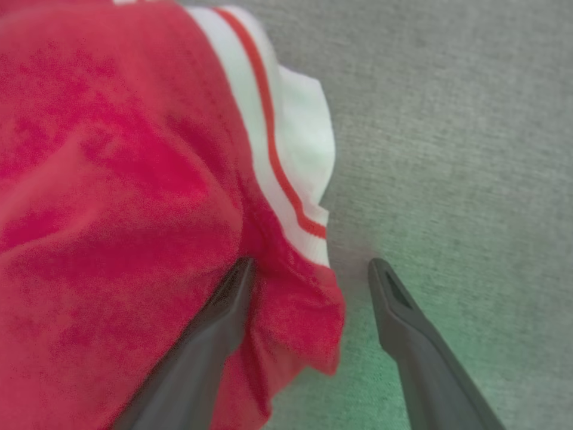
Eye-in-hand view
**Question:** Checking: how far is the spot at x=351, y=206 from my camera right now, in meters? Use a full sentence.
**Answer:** Looking through the camera, the spot at x=351, y=206 is about 0.104 meters away.

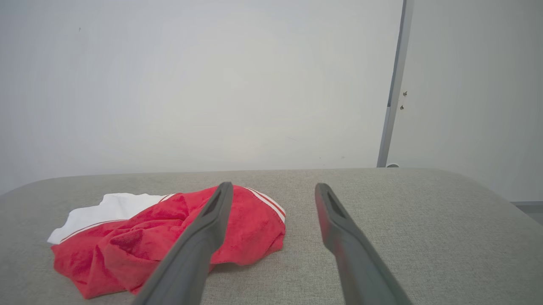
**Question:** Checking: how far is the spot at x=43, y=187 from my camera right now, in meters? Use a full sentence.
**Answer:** Looking through the camera, the spot at x=43, y=187 is about 0.437 meters away.

